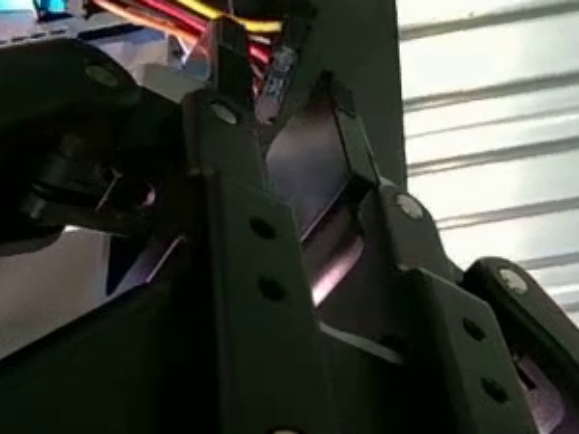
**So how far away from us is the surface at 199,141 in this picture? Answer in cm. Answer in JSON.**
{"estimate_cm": 10.9}

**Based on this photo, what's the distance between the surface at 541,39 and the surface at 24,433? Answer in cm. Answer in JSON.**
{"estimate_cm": 35.5}

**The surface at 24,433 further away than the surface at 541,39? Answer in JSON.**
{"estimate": false}

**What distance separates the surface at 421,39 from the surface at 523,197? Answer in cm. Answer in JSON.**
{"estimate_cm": 11.7}

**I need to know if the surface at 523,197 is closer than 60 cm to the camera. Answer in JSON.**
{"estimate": true}

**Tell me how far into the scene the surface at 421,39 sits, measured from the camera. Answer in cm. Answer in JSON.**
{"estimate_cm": 36.6}

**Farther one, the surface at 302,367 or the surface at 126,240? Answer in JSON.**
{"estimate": "surface at 126,240"}

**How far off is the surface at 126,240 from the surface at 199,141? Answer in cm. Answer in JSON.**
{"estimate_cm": 2.1}

